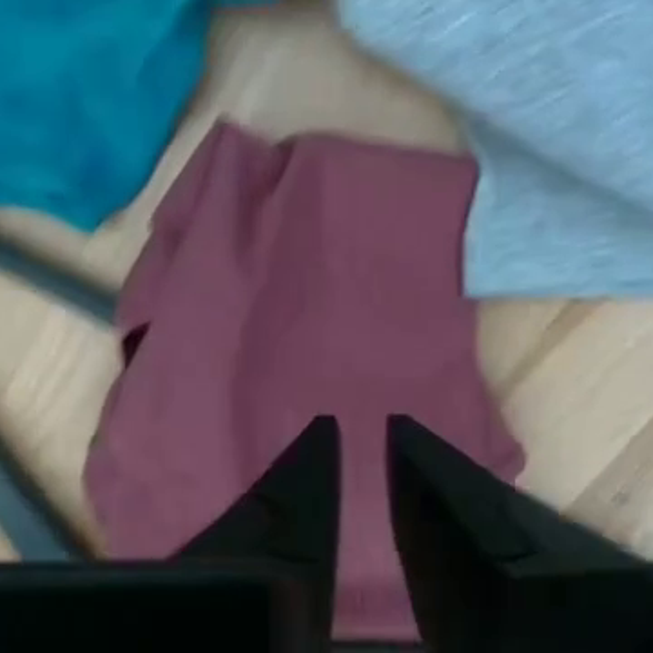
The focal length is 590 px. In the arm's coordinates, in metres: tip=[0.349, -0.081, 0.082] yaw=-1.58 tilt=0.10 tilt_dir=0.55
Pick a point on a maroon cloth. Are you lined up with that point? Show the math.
Maroon cloth: at (291, 292)
Spot straight below the gripper: (349, 337)
Error right in the image ≈ -0.017 m
Error up in the image ≈ 0.015 m
Image right, in the arm's axes = (cos(yaw), sin(yaw)) = (cos(-1.58), sin(-1.58)) = (-0.009, -1.000)
Image up, in the arm's axes = (-sin(yaw), cos(yaw)) = (1.000, -0.009)
Move = error right · image right + error up · image up = -0.017 · (-0.009, -1.000) + 0.015 · (1.000, -0.009) = (0.015, 0.017) m
New position = tip + move = (0.349, -0.081) + (0.015, 0.017) = (0.364, -0.064) m
Length of the move = √(0.015² + 0.017²) = 0.023 m
Lined up (within 0.02 m)? 0.023 ≥ 0.02, so no
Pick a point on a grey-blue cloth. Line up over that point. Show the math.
Grey-blue cloth: at (637, 102)
Spot straight below the gripper: (349, 337)
Error right in the image ≈ 0.073 m
Error up in the image ≈ 0.065 m
Image right, in the arm's axes = (cos(yaw), sin(yaw)) = (cos(-1.58), sin(-1.58)) = (-0.009, -1.000)
Image up, in the arm's axes = (-sin(yaw), cos(yaw)) = (1.000, -0.009)
Move = error right · image right + error up · image up = 0.073 · (-0.009, -1.000) + 0.065 · (1.000, -0.009) = (0.064, -0.074) m
New position = tip + move = (0.349, -0.081) + (0.064, -0.074) = (0.413, -0.155) m
Length of the move = √(0.064² + (-0.074)²) = 0.098 m
Lined up already (within 0.02 m)? 0.098 ≥ 0.02, so no
